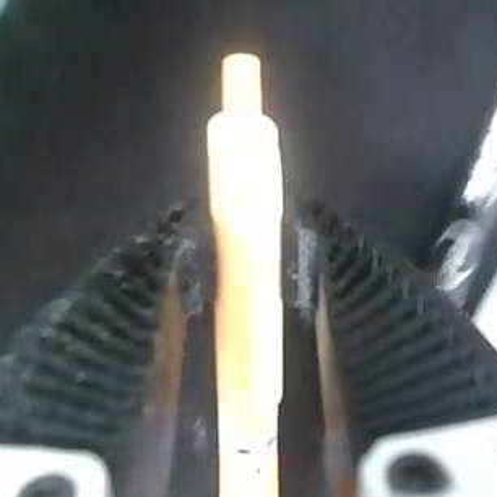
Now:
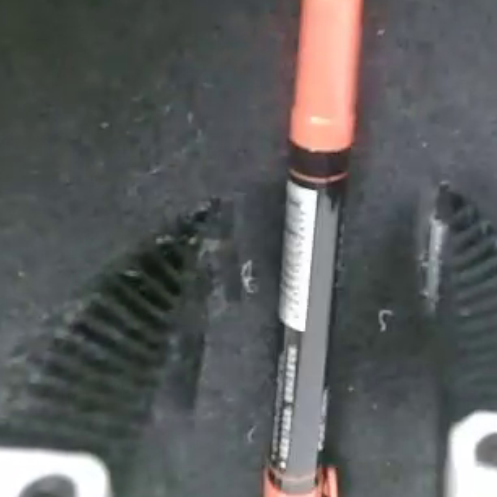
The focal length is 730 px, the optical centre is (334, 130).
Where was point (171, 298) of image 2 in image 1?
on the gripper
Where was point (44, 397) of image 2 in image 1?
on the gripper
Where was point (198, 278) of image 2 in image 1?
on the gripper
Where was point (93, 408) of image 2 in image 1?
on the gripper
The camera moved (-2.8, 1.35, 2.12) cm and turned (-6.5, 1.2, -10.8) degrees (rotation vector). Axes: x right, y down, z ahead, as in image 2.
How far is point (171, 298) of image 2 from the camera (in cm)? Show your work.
Same point in image 1: it moves with the camera, so can't triangulate
Depth by eye ≈ 10.8 cm
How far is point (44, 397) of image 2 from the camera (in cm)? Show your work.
Same point in image 1: it moves with the camera, so can't triangulate
Depth by eye ≈ 8.8 cm
